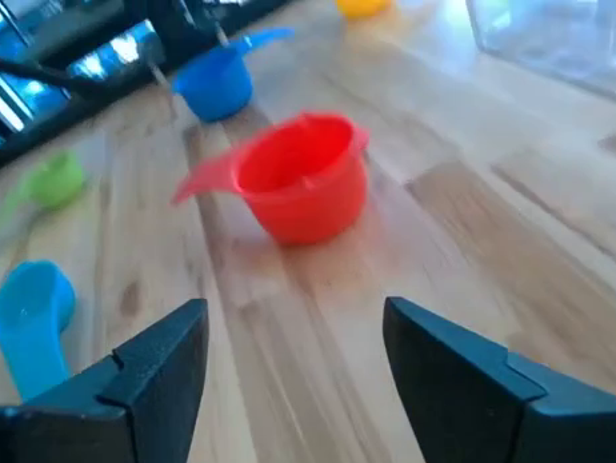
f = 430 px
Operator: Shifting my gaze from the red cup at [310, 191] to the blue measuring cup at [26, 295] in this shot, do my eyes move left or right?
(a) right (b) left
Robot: (b) left
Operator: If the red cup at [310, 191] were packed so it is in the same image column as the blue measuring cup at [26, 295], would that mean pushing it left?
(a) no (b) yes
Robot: (b) yes
